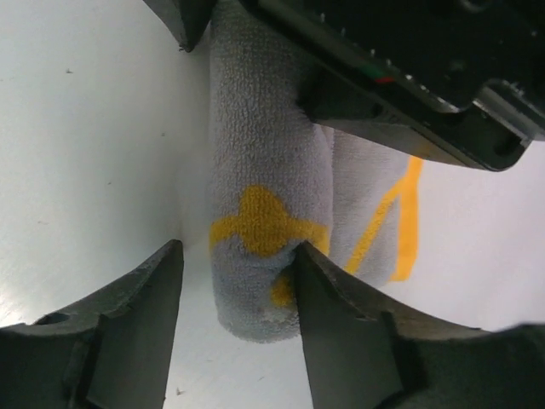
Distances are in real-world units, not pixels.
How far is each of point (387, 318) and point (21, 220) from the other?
4.60 inches

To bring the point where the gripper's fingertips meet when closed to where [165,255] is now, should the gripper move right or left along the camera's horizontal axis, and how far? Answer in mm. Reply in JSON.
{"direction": "left", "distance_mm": 20}

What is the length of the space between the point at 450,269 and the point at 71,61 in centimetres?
24.8

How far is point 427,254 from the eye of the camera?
9.33 inches

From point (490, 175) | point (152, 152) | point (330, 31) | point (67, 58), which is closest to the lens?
point (330, 31)

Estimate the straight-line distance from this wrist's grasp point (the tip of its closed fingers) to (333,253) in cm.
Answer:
5.5

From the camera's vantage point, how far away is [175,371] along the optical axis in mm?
163

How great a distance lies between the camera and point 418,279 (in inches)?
9.40

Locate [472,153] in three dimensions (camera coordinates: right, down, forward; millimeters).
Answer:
(36, -9, 68)

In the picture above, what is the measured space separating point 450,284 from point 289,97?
7.92 inches

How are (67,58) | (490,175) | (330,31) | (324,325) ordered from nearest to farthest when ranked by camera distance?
(330,31) < (324,325) < (67,58) < (490,175)

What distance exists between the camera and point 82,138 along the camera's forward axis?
122 mm

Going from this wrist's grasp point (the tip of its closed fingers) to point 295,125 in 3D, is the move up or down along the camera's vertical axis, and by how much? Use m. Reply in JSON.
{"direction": "up", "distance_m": 0.043}

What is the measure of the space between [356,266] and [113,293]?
0.439 ft

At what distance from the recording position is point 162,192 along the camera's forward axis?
14.1 centimetres

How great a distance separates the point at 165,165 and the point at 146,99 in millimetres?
25

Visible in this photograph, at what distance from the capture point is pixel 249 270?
0.125 meters

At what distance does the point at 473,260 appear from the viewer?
0.873 feet

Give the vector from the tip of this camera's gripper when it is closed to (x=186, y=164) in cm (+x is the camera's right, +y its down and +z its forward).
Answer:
(-2.0, -3.3, -0.5)

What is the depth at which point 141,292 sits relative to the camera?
0.087 m

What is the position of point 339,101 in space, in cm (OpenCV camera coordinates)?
(1.8, -2.8, 10.0)

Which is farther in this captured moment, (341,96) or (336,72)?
(341,96)

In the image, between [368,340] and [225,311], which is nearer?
[368,340]

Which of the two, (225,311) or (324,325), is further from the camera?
(225,311)

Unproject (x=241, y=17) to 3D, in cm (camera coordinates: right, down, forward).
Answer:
(-1.0, -5.8, 11.3)

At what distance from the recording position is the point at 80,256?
0.130 metres

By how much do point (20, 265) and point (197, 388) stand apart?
98 millimetres
